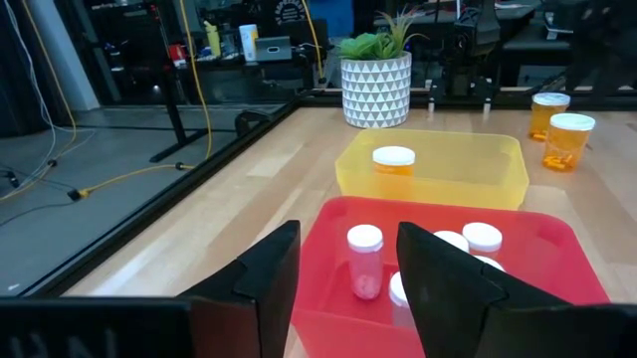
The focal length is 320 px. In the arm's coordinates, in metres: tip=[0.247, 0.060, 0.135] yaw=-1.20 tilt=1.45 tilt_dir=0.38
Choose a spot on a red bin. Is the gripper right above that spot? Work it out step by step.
Red bin: at (437, 215)
Where the gripper would land: below the picture
Error right in the picture: about 0.079 m
Error up in the picture: about 0.137 m
Picture right, in the arm's axes = (cos(yaw), sin(yaw)) = (cos(-1.20), sin(-1.20)) = (0.362, -0.932)
Picture up, in the arm's axes = (-sin(yaw), cos(yaw)) = (0.932, 0.362)
Move = error right * picture right + error up * picture up = 0.079 * (0.362, -0.932) + 0.137 * (0.932, 0.362) = (0.156, -0.024) m
New position = tip + move = (0.247, 0.060) + (0.156, -0.024) = (0.403, 0.036) m
Length of the move = sqrt(0.156^2 + (-0.024)^2) = 0.158 m
Lined up (within 0.02 m)? 0.158 >= 0.02, so no
